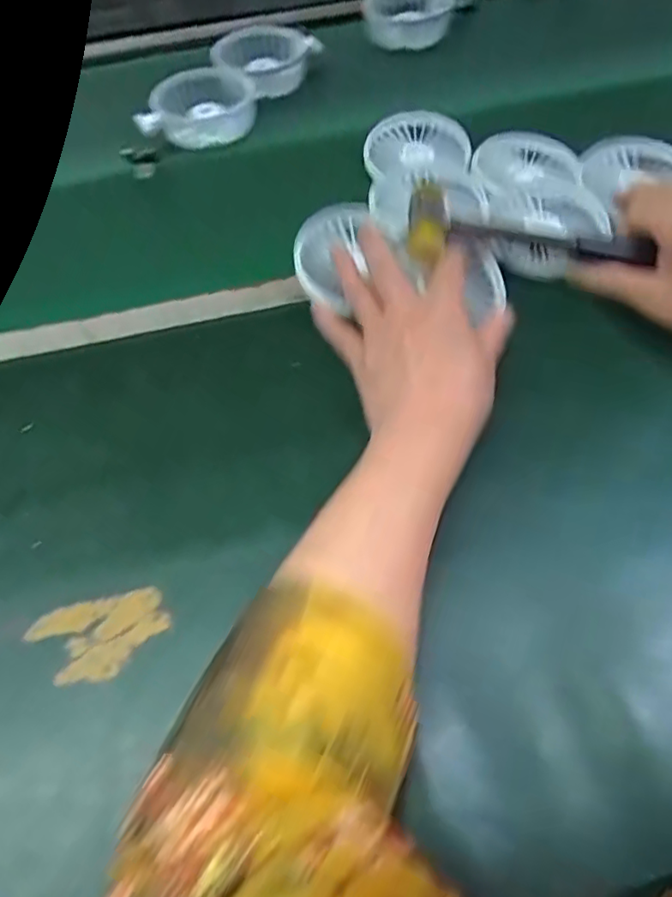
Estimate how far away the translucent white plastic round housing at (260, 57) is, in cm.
54.6
